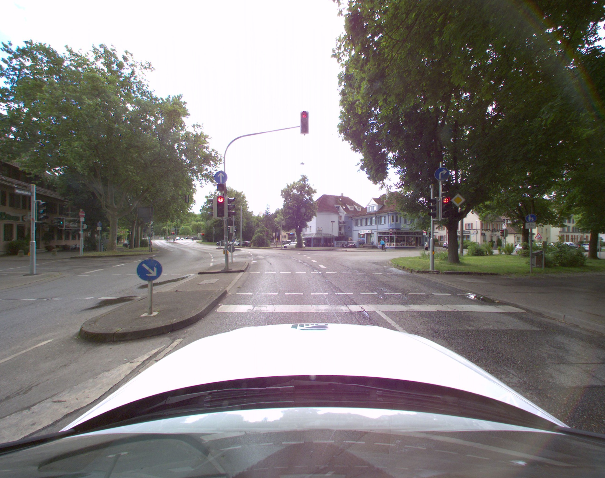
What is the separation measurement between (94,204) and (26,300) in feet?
93.4

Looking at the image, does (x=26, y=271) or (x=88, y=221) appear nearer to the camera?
(x=26, y=271)

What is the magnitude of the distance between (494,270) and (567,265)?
737 cm

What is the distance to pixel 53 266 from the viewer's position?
1449 cm

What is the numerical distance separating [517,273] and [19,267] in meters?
28.1

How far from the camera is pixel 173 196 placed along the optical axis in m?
31.2

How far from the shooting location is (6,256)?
67.2ft

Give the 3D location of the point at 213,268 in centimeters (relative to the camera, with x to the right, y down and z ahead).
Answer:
(-475, 154, 1153)

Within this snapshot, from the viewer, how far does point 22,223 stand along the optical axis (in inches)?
902

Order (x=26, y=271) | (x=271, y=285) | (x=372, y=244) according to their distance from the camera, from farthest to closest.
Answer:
(x=372, y=244)
(x=26, y=271)
(x=271, y=285)

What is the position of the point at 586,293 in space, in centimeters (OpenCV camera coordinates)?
(814, 162, 658)

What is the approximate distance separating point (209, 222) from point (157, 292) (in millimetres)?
72392

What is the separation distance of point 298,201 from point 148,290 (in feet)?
92.1

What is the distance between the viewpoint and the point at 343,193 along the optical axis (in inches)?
2631

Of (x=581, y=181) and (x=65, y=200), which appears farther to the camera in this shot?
(x=65, y=200)

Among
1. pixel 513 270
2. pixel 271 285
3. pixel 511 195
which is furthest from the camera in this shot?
pixel 511 195

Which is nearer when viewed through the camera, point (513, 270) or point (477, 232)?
point (513, 270)

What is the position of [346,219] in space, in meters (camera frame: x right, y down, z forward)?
(10.56, -4.81, 60.73)

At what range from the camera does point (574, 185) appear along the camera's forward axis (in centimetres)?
1415

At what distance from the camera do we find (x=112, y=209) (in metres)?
22.7

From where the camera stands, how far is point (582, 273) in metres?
11.4

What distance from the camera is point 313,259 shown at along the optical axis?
16.8 metres

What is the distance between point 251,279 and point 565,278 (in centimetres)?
1303
